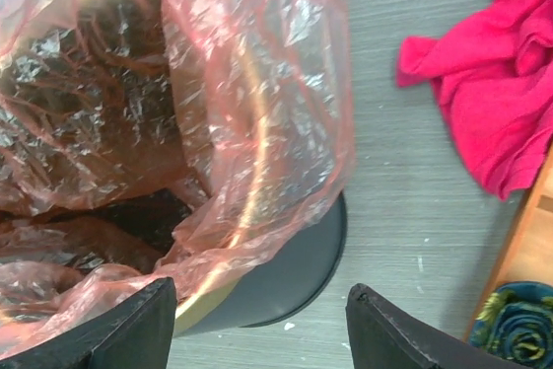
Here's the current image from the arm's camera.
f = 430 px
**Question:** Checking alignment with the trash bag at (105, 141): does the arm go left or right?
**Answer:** left

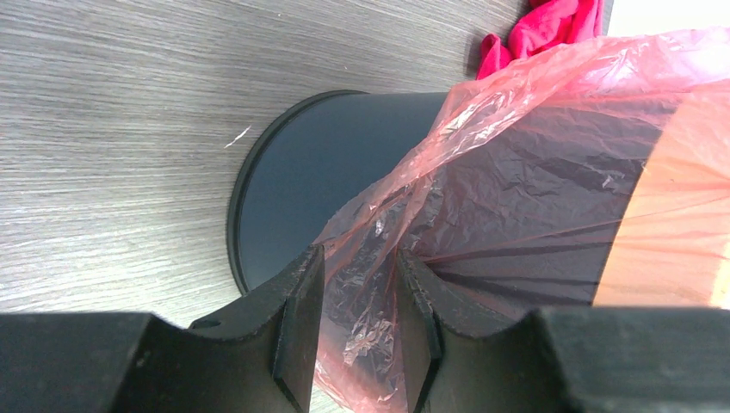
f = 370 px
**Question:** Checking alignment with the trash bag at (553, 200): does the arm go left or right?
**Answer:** right

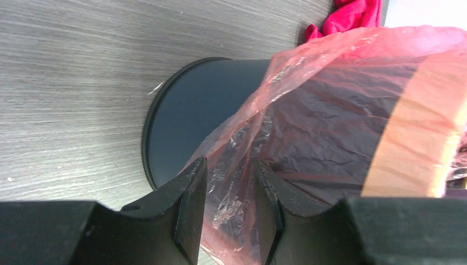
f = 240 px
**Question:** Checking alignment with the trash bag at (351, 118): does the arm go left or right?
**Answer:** right

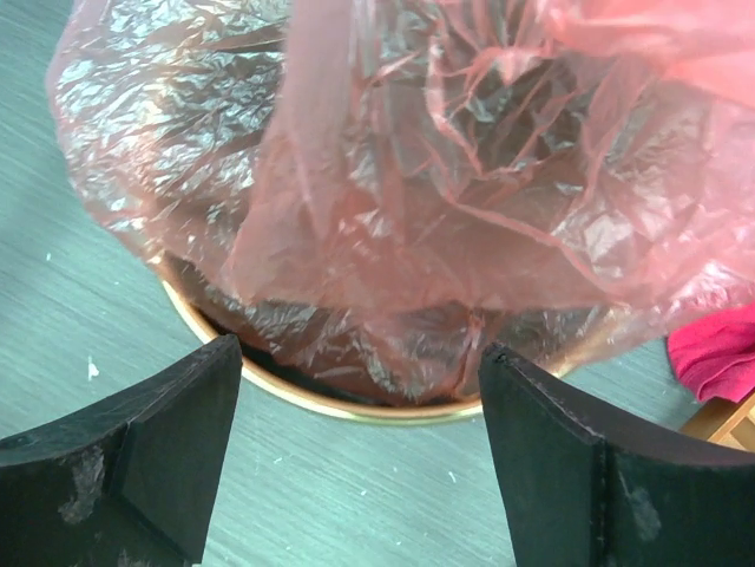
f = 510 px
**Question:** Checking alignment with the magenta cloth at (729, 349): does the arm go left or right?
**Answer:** right

